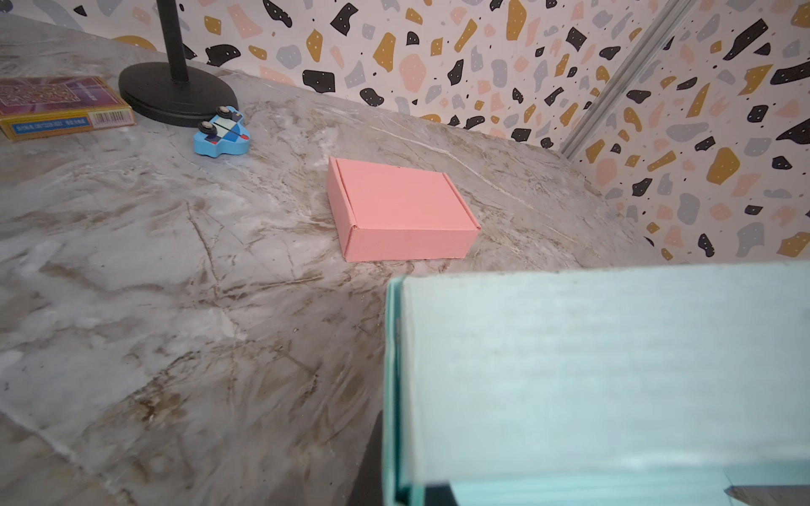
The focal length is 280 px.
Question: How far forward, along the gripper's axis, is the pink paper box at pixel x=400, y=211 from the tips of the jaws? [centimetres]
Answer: 22

